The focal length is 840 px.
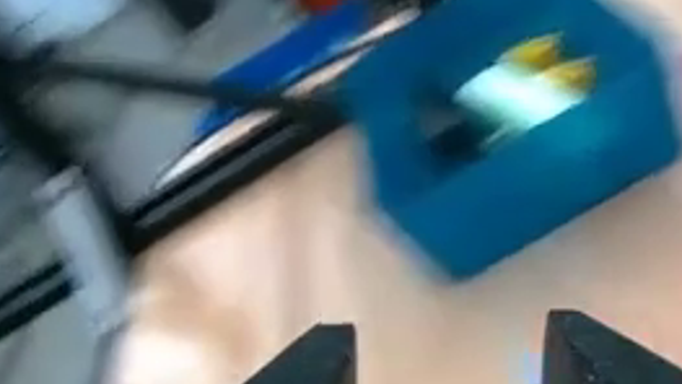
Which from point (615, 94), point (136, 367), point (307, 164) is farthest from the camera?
point (307, 164)

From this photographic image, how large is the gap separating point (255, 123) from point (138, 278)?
193 mm

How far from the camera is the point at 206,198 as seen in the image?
79.5 cm

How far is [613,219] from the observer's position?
45.7cm

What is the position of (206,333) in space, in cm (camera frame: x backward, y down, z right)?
(-62.2, 10.5, -9.9)

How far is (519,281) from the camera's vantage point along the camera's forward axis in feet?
1.516

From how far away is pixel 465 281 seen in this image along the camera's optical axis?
1.608 feet

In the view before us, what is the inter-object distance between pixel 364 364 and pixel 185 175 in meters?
0.404

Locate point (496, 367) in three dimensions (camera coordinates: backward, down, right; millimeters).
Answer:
(-421, 89, 79)

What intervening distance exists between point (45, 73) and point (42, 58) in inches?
0.52

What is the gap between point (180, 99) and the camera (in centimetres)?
74.1

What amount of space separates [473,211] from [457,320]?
0.203ft

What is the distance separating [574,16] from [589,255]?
242mm

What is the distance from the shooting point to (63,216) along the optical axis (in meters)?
0.757

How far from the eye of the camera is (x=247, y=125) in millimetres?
851

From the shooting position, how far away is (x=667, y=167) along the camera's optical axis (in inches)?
18.18

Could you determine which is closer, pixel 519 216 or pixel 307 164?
pixel 519 216

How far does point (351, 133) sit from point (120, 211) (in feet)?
0.763

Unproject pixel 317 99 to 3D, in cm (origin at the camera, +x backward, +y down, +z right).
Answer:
(-75.6, -8.3, -2.0)

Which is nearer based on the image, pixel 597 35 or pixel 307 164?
pixel 597 35

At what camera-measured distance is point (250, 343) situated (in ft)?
1.889

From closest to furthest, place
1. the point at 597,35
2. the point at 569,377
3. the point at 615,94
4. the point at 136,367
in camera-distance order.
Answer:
the point at 569,377 < the point at 615,94 < the point at 597,35 < the point at 136,367
